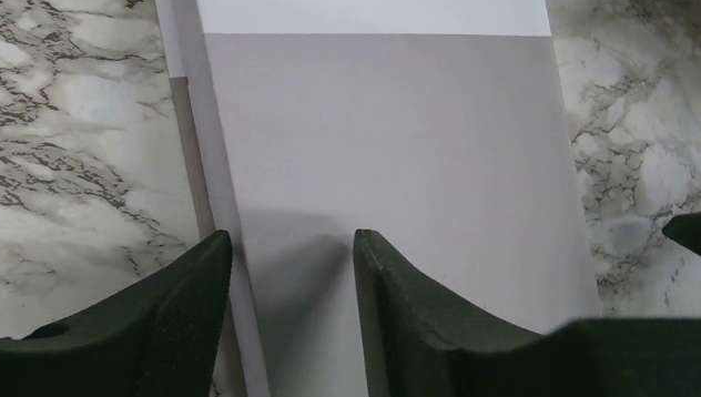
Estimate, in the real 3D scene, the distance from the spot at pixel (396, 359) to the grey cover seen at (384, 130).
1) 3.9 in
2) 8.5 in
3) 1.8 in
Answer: 1
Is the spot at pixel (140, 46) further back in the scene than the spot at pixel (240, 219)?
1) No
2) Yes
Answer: 2
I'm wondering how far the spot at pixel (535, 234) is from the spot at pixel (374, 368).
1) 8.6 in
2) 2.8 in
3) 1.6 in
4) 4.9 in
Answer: 4
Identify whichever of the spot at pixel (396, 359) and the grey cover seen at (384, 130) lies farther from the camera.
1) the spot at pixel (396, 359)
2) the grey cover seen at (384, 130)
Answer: 2
